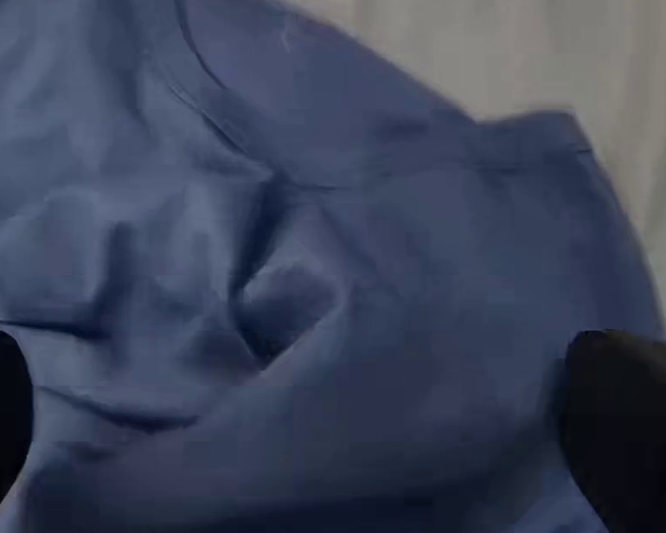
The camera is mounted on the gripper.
<question>Depth check: which is nearer the camera, the point at <610, 270> or the point at <60, 30>?</question>
<answer>Looking at the point at <610, 270> and the point at <60, 30>, the camera sits closer to the point at <610, 270>.</answer>
<question>What's the depth of the point at <573, 260> in this frame in m?</question>
<answer>The distance from the camera to the point at <573, 260> is 0.156 meters.</answer>
<question>Is it the case that the point at <556, 274> is closer to the camera than the point at <291, 326>?</question>
<answer>Yep.</answer>
<question>How far off is the point at <246, 59> from whoever took this picture in m?</question>
<answer>In camera coordinates, the point at <246, 59> has a depth of 0.177 meters.</answer>
<question>Checking: how far is the point at <149, 90> from my camera right now in m?</question>
<answer>By my estimate, the point at <149, 90> is 0.184 meters from the camera.</answer>
